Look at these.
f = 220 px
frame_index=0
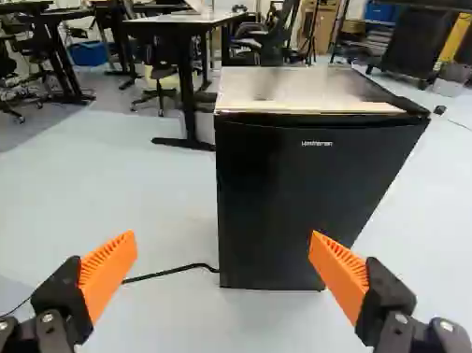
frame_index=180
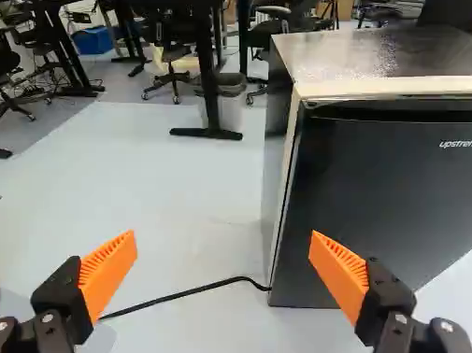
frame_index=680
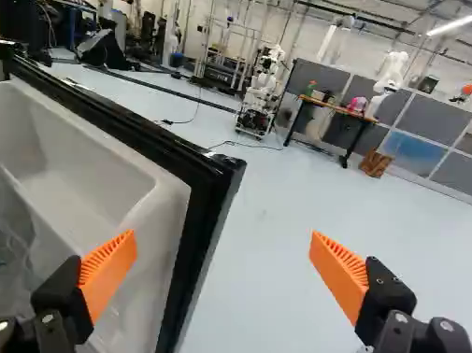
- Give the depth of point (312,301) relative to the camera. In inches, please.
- Approx. 44.9 in
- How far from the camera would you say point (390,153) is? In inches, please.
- Approx. 140.8 in
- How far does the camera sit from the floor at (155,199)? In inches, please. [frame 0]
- Approx. 51.9 in
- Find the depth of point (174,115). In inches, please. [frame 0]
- Approx. 94.3 in
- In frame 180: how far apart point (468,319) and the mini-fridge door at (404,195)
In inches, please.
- Approx. 28.5 in
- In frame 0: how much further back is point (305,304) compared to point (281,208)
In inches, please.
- Approx. 8.4 in
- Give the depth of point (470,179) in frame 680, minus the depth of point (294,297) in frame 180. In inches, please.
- 106.9 in
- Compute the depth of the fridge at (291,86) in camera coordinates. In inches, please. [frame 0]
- Approx. 25.2 in
